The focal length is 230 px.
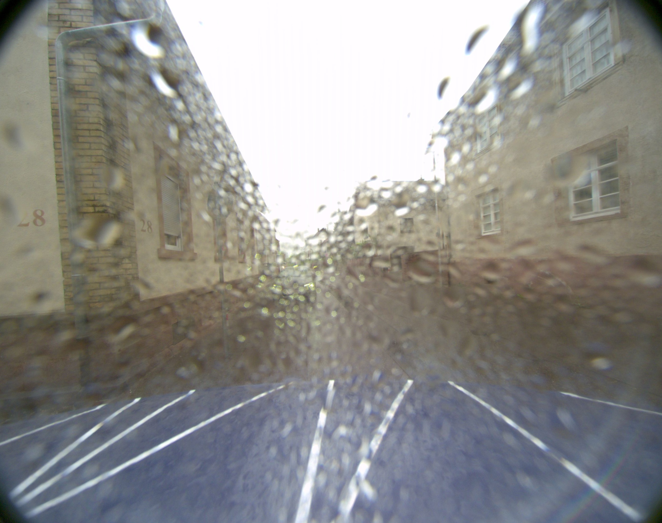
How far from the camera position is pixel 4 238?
9.02 ft

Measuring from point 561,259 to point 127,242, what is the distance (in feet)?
29.5

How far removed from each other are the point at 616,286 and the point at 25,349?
377 inches

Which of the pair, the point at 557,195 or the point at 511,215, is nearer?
the point at 557,195

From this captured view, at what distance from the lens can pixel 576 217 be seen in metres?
5.56

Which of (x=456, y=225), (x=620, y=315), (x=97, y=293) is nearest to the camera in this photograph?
(x=97, y=293)

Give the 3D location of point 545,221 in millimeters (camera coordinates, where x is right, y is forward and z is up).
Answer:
(5563, 6074, 1116)

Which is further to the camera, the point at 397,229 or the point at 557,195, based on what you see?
the point at 397,229

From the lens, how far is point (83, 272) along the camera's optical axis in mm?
2826

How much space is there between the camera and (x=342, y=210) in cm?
2990

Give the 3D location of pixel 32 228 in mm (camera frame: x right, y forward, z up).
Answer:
(-3603, 2793, 430)

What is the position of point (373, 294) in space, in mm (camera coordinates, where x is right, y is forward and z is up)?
(1942, 10911, -1412)

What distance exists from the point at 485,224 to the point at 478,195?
107cm

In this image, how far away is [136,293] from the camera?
3.56 metres

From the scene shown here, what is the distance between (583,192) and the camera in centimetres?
571

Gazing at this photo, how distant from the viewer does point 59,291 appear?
2780 millimetres

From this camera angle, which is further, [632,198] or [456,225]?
[456,225]

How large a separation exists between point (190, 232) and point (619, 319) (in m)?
9.39

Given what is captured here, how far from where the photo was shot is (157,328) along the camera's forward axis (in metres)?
3.93

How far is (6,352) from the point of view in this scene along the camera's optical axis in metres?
2.70

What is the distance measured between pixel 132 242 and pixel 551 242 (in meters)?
8.97

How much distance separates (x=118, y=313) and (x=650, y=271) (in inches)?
343

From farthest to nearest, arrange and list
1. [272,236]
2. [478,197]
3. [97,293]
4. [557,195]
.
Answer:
[272,236], [478,197], [557,195], [97,293]
